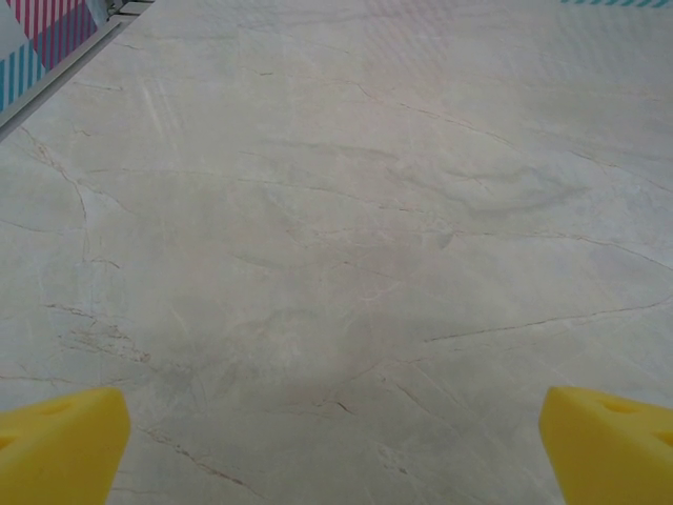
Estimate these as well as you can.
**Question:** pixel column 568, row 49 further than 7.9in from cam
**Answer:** yes

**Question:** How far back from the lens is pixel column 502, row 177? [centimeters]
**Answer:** 21.5

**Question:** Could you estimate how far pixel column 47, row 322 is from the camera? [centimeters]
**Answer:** 16.5

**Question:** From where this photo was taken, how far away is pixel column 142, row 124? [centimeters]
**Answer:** 24.7

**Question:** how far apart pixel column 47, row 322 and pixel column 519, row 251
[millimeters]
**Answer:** 202

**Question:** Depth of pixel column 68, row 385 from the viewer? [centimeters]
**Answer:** 14.9

